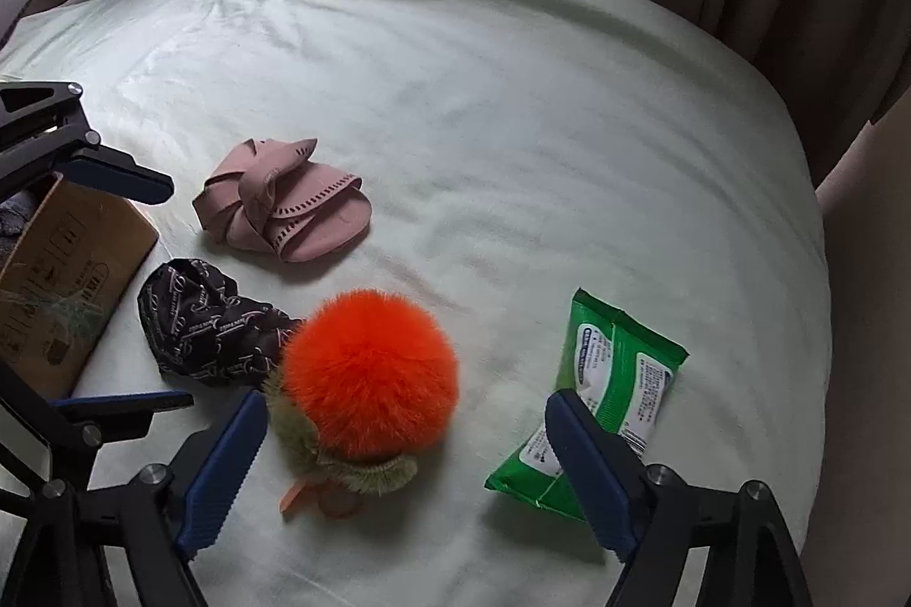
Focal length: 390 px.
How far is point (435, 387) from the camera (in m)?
0.137
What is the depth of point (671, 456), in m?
0.155
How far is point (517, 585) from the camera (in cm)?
13.7
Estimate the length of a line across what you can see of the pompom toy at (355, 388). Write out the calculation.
Actual size: about 7.0 cm
Endpoints: (285, 346), (439, 438)
Size in pixels = sqrt((439 - 285)^2 + (438 - 346)^2) = 179 px
